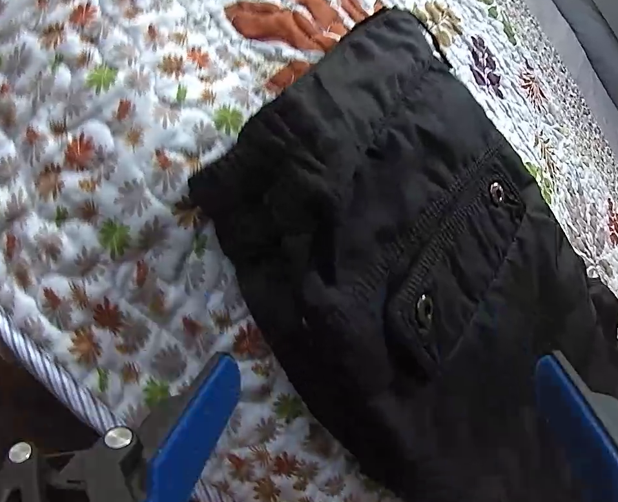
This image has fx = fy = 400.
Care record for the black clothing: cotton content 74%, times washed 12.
The point at (422, 414) is how far from the camera (cm)? 16.1 cm.
Which has more distance from the camera: the soft black cloth pants located at (418, 242) or the point at (325, 285)? The soft black cloth pants located at (418, 242).
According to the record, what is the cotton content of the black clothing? 74%
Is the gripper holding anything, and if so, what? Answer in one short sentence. The gripper's jaws are open and it isn't holding anything.
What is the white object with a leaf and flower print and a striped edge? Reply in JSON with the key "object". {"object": "quilt"}
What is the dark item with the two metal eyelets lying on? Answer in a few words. On a patterned quilt
How far away from the viewer does the point at (293, 244) sit (cm)? 15.2 cm.
What distance is the white flowery quilt located at (62, 100) from the camera at (cm)? 12.8 cm.
